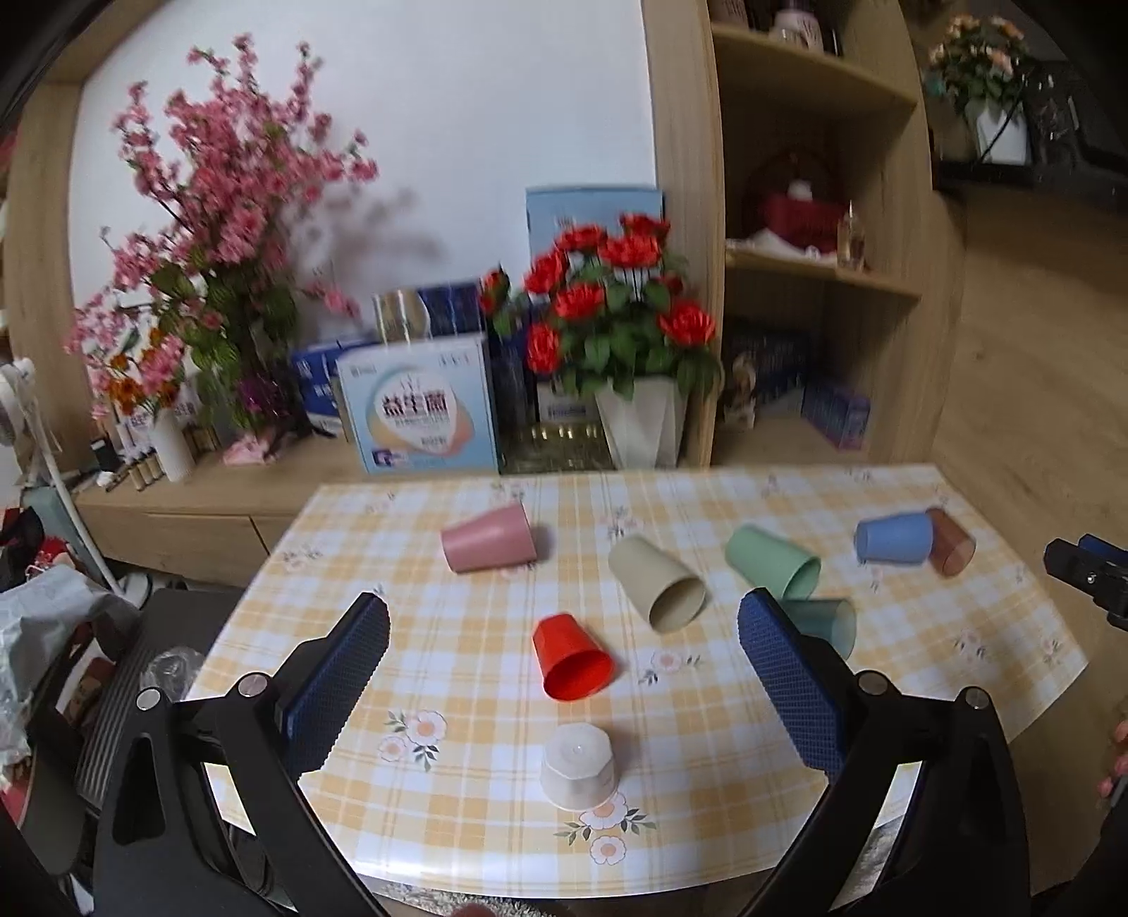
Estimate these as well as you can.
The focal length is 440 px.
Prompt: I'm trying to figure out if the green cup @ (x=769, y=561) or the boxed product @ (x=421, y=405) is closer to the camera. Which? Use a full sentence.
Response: Depth-wise, of the green cup @ (x=769, y=561) and the boxed product @ (x=421, y=405), the nearer is the green cup.

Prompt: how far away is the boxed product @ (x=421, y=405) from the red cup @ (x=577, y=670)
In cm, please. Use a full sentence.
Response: The 3D distance between the red cup @ (x=577, y=670) and the boxed product @ (x=421, y=405) comes to 53.7 cm.

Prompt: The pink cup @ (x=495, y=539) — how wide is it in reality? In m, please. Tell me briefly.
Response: Edge to edge, the pink cup @ (x=495, y=539) spans 0.065 m.

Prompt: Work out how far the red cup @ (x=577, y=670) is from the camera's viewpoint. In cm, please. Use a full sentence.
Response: Seen from the camera, the red cup @ (x=577, y=670) lies at a depth of 38.1 cm.

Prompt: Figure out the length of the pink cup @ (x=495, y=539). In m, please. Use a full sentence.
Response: Judging from the image, the pink cup @ (x=495, y=539) is about 0.107 m long.

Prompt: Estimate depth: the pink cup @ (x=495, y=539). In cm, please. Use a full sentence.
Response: The z-distance from the camera to the pink cup @ (x=495, y=539) is 49.4 cm.

